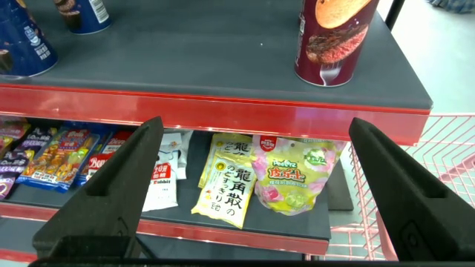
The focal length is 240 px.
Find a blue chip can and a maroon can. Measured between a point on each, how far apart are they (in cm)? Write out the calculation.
Blue chip can: at (28, 56), depth ≈ 28.1 cm
Maroon can: at (335, 19), depth ≈ 21.4 cm
Offset in the image plane ≈ 32.7 cm
Depth offset = 28.1 − 21.4 = 6.7 cm
Straight-line distance = √(offset in the image plane² + depth offset²) = √(32.7² + 6.7²) = 33.4 cm
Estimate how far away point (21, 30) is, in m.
0.266
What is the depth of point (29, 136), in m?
0.778
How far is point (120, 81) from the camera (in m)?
0.284
